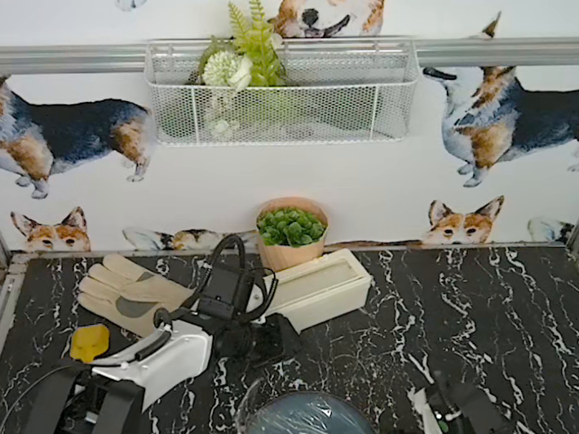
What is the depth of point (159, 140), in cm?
93.7
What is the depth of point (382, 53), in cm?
92.7
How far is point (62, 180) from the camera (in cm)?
113.2
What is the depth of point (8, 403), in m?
1.023
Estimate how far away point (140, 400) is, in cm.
55.4
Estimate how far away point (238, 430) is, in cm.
97.5
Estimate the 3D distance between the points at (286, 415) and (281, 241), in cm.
30.6
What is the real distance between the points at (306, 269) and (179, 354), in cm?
48.4
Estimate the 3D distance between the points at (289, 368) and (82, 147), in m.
0.537
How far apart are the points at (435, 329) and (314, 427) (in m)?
0.317
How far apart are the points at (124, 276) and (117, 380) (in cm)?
64.7
